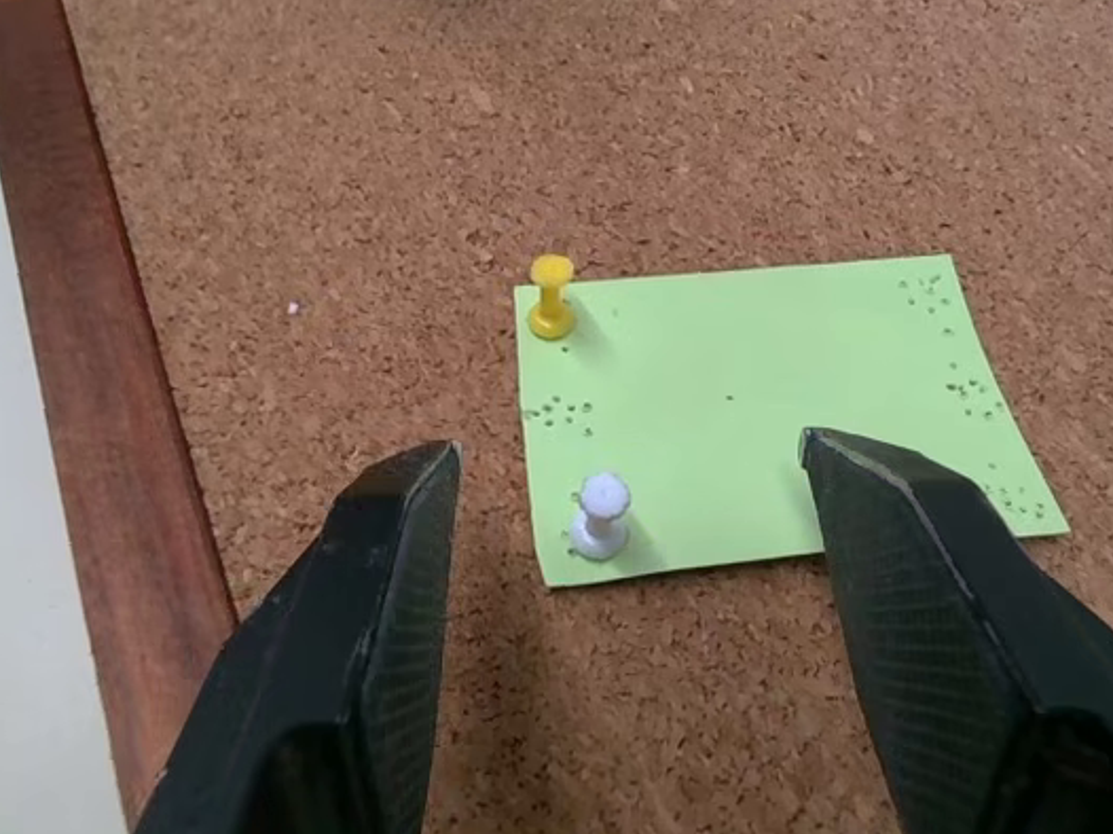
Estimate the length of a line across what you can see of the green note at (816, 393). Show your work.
Actual span ≈ 7.6 cm
Endpoints: (522, 425), (993, 375)
Apparent span = sqrt((993 - 522)^2 + (425 - 375)^2) = 474 px
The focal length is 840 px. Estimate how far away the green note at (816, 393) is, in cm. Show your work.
Distance = focal length * actual span / apparent span = 840 * 7.6 / 474 = 13.5 cm
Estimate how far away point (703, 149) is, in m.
0.158
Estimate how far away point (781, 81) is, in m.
0.168
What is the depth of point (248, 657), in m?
0.066
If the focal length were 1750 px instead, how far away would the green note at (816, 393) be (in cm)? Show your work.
Distance = focal length * actual span / apparent span = 1750 * 7.6 / 474 = 28.1 cm
